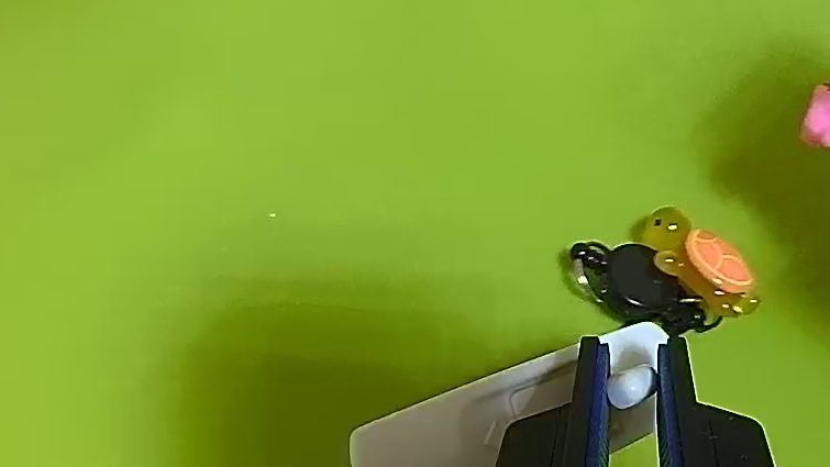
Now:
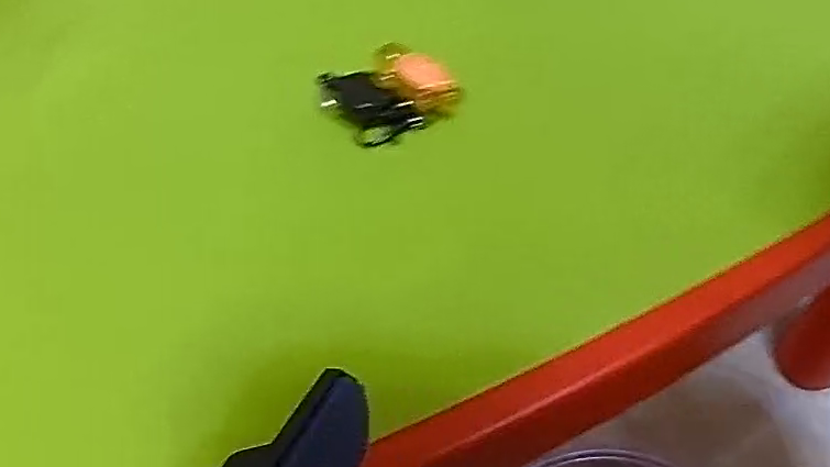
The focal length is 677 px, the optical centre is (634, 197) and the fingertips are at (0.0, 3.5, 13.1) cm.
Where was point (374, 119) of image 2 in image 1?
[650, 316]
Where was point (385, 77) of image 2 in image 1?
[666, 259]
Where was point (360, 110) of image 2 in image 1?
[634, 304]
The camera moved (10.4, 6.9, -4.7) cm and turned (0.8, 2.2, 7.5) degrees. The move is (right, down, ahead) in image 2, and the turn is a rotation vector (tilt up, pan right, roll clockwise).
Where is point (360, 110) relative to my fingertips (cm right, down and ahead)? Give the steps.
Match in image 1: (634, 304)
Lens distortion: too large to triangulate
Depth by eye ≈ 24.6 cm
Right of the camera ≈ -10.6 cm
Down from the camera ≈ -3.4 cm
From the fingertips = (right, down, depth) - fingertips = (-10.6, -3.4, 24.6) - (0.0, 3.5, 13.1) = (-10.6, -6.9, 11.5) cm
Between the fingers? no
